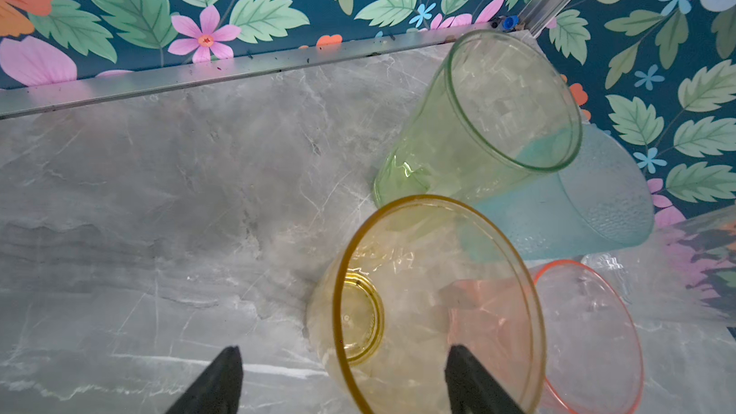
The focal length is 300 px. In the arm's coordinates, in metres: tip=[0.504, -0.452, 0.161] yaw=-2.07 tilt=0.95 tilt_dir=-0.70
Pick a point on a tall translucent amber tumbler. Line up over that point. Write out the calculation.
Tall translucent amber tumbler: pixel (379, 309)
Spot straight below the gripper: (345, 366)
Gap right in the picture ≈ 0.064 m
Gap up in the picture ≈ 0.031 m
Picture right, in the arm's axes = (cos(yaw), sin(yaw)) = (cos(-2.07), sin(-2.07)) = (-0.479, -0.878)
Picture up, in the arm's axes = (-sin(yaw), cos(yaw)) = (0.878, -0.479)
Move = gap right × picture right + gap up × picture up = 0.064 × (-0.479, -0.878) + 0.031 × (0.878, -0.479) = (-0.003, -0.071) m
Goal = tip + move = (0.504, -0.452) + (-0.003, -0.071) = (0.501, -0.523) m
Length of the move = √((-0.003)² + (-0.071)²) = 0.071 m
Lined up already (within 0.02 m)? 0.071 ≥ 0.02, so no
